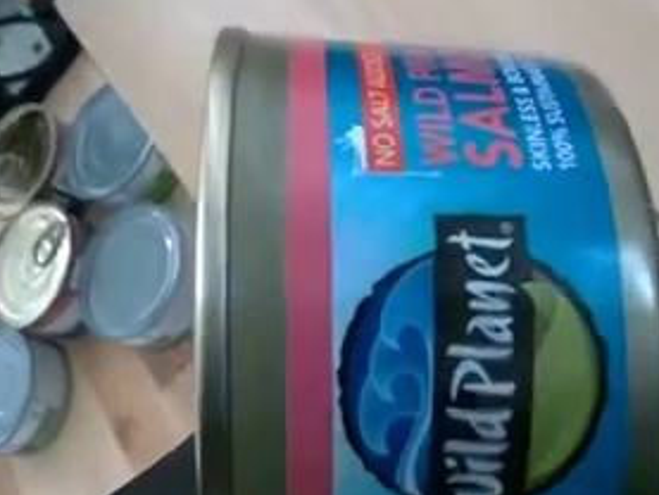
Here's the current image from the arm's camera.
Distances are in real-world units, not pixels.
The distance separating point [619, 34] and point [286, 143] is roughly 16 cm.
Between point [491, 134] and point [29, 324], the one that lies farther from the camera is point [29, 324].
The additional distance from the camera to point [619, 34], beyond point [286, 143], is 13 cm.
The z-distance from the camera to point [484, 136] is 8 cm.
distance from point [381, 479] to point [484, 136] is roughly 4 cm
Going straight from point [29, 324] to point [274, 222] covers 46 cm.
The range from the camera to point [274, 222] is 7 cm.
